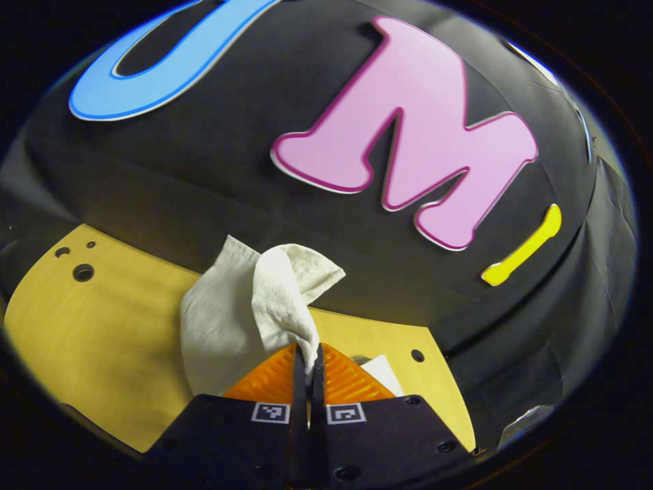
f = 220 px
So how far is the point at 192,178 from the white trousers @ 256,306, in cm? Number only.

20.0

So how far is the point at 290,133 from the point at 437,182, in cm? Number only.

19.0

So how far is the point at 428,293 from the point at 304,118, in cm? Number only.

45.1

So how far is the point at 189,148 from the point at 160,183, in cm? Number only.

7.6

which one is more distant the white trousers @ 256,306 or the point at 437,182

point at 437,182

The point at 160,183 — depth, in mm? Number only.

215

